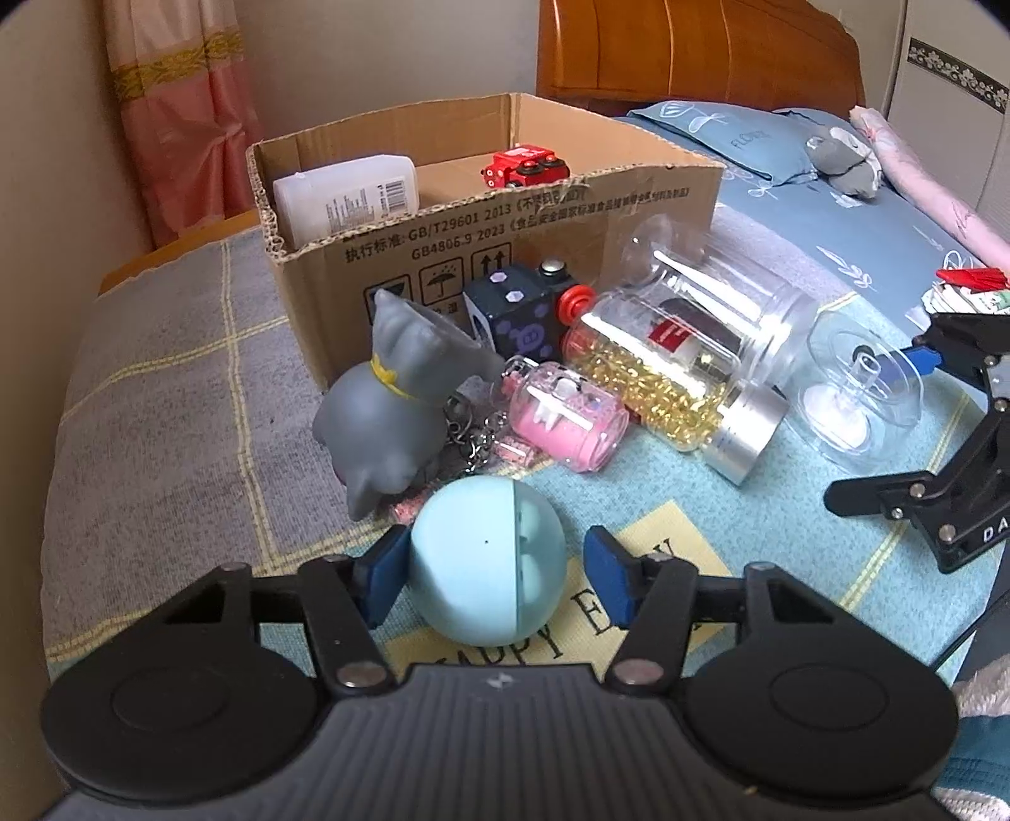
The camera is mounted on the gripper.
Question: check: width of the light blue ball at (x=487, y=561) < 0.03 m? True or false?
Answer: false

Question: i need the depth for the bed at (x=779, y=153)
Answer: 0.779 m

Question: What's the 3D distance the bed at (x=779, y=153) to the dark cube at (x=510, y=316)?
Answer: 1.023 m

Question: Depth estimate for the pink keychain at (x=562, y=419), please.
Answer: 0.171 m

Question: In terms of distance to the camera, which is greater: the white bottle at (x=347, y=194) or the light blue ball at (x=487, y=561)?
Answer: the white bottle

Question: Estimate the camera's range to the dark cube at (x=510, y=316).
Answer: 0.180 m

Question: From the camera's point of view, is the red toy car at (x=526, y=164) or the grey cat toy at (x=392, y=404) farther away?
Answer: the red toy car

